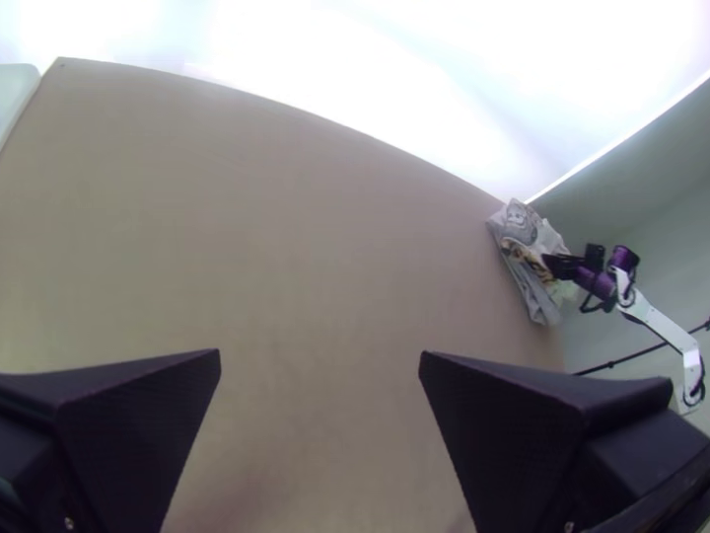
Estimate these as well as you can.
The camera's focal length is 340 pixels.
**Report the depth value at point (319,449). In centimetres, please. Round it. Tell me briefly.**
Roughly 33 centimetres.

**Which is closer to the camera if you compare point (424,66) and point (142,91)? Tell me briefly.**
Point (142,91), I think.

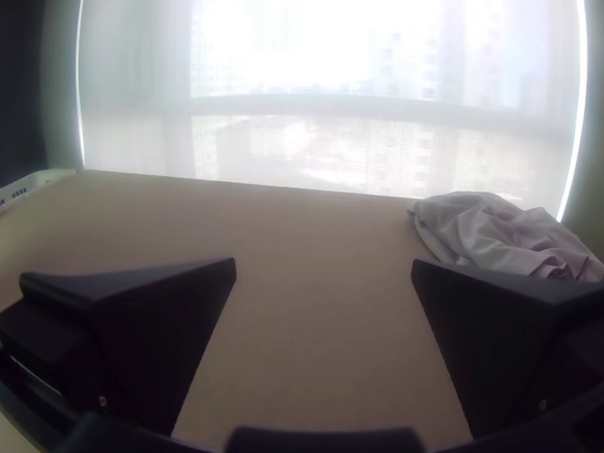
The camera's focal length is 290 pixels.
**Report the depth value at point (395,341). In centimetres, please. Round it. Tell me briefly.**
Roughly 24 centimetres.

**Which is closer to the camera if you compare point (309,142) and point (85,206)? Tell me briefly.**
Point (85,206), I think.

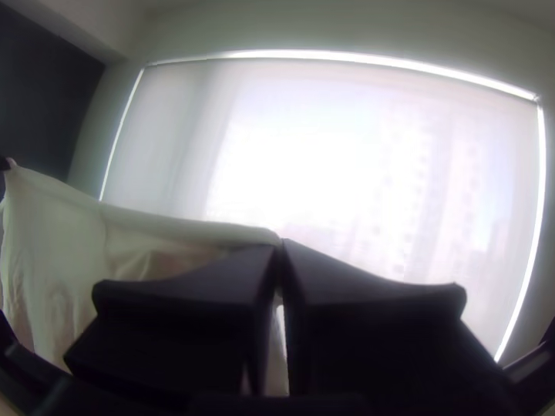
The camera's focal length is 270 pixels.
**Report the depth value at point (119,186). In centimetres, please. Round it. Tell me briefly.**
Roughly 115 centimetres.

**Which is closer to the camera if you compare point (408,312) and point (139,116)? Tell me briefly.**
Point (408,312), I think.

